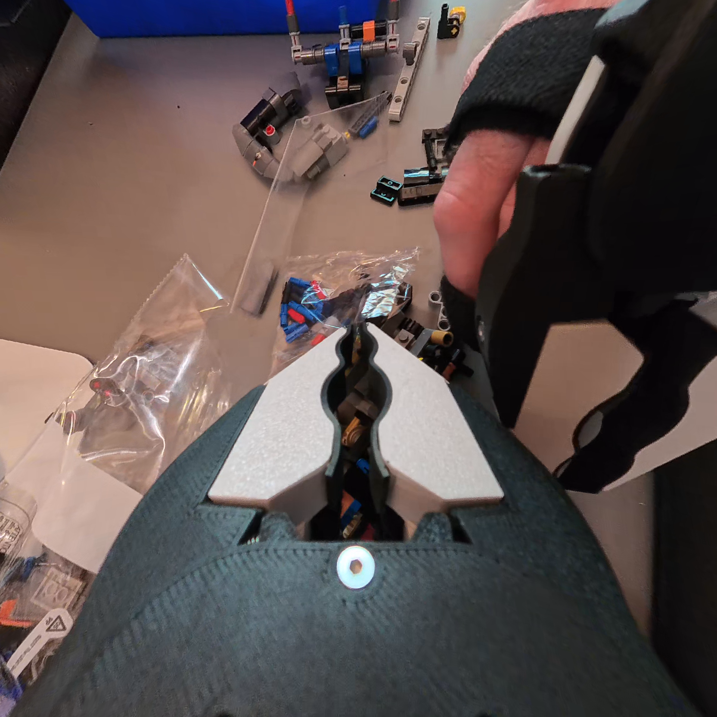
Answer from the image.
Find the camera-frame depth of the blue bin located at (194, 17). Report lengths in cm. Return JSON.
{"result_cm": 24.8}
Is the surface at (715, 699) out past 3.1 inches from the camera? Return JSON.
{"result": true}
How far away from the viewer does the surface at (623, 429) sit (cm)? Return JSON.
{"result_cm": 10.2}
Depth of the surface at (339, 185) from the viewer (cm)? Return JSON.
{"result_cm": 21.1}
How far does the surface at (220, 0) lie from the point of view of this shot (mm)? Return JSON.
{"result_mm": 232}
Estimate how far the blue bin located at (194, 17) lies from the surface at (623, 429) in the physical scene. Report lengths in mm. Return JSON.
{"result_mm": 405}
